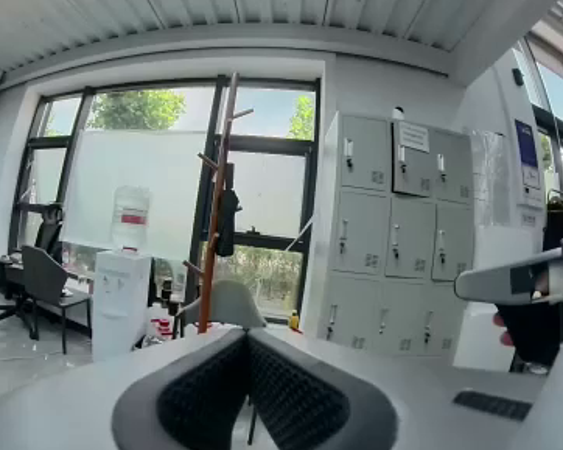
foreground pick, point x=266, y=226 vs point x=369, y=260	point x=369, y=260
point x=346, y=344 depth value (meters)	1.2
point x=381, y=31 / point x=369, y=260 distance (meters)	1.9
estimated depth of point x=47, y=192 (meters)	1.9
